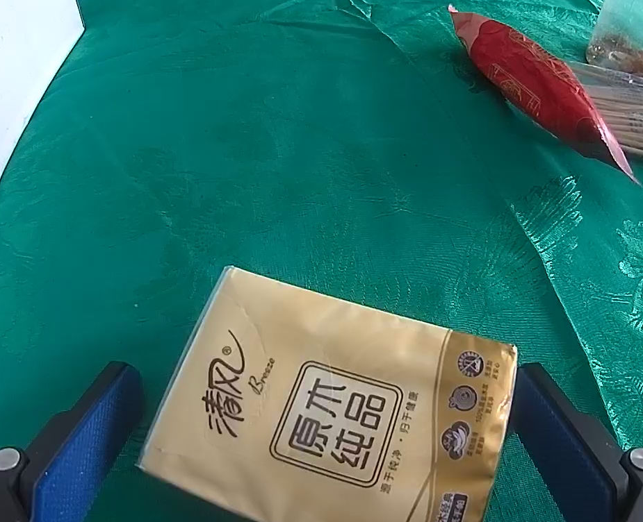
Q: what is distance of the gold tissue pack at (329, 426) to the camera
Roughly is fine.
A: 8 centimetres
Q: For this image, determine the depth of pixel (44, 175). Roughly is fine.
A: 16 centimetres
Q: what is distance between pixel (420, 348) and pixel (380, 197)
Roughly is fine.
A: 7 centimetres
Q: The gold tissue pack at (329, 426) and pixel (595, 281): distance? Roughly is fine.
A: 11 centimetres
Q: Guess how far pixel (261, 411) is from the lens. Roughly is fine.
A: 8 centimetres
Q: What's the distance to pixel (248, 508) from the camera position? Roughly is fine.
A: 7 centimetres
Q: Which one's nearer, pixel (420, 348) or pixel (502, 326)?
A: Pixel (420, 348)
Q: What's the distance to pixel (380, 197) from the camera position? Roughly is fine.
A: 15 centimetres
